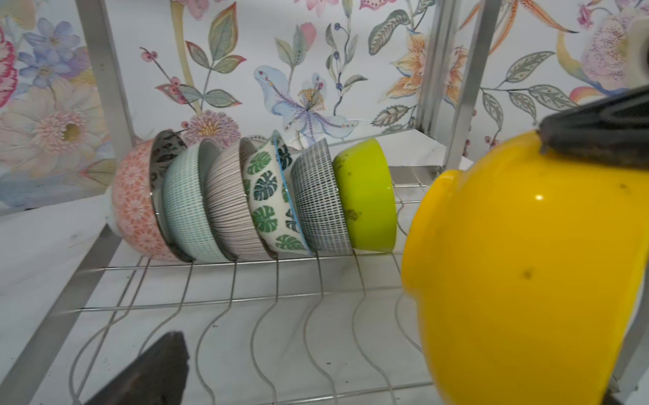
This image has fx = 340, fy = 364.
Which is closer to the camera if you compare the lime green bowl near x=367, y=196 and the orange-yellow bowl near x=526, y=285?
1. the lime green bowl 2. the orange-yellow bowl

2.

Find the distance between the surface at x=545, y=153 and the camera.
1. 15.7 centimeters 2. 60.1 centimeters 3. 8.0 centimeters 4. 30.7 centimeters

3.

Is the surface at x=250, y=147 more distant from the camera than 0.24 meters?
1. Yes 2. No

1.

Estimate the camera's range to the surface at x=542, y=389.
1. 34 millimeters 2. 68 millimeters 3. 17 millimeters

2.

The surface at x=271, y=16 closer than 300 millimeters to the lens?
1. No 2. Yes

1.

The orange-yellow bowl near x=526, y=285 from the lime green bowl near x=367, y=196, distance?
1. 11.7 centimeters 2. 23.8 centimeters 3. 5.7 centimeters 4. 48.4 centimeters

2.

